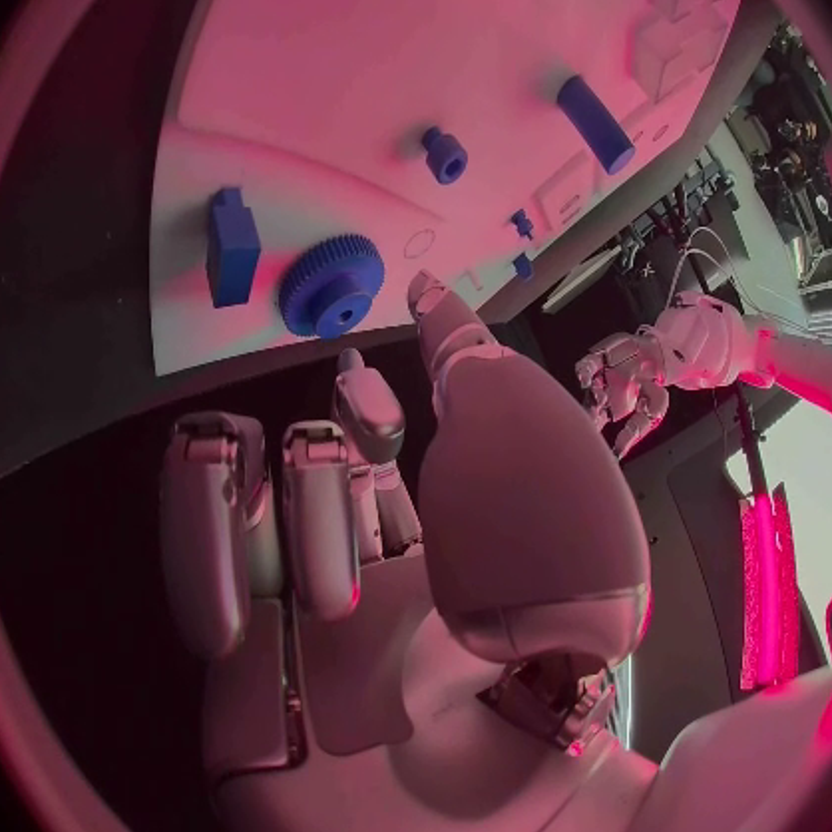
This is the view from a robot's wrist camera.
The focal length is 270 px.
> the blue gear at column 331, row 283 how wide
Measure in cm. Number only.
5.6
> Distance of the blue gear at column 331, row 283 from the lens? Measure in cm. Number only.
12.1
